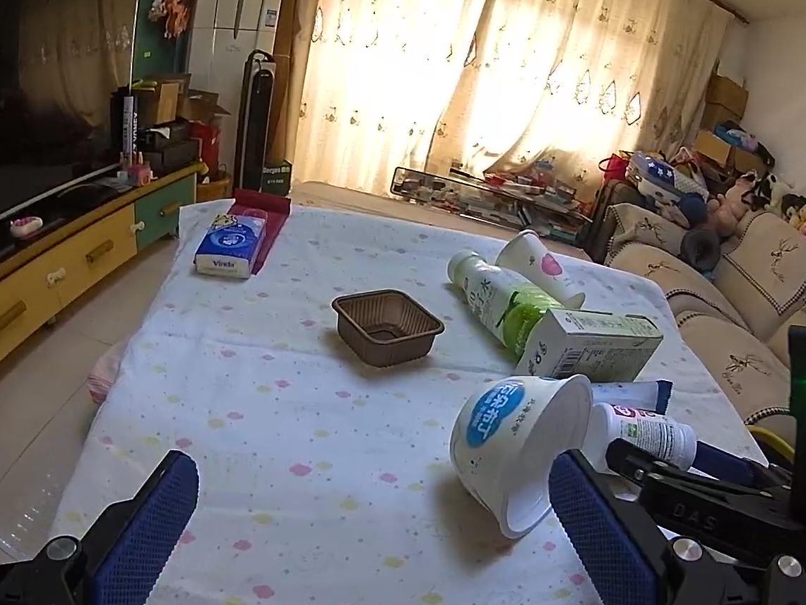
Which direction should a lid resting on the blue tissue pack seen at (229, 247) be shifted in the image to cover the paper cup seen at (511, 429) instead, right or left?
right
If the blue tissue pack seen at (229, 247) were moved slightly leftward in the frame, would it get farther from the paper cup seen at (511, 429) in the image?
yes
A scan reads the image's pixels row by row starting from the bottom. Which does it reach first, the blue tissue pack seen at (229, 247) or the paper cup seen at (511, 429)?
the paper cup
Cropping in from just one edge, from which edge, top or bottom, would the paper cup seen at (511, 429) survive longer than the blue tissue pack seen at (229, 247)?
top
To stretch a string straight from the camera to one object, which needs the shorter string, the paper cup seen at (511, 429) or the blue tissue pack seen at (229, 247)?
the paper cup
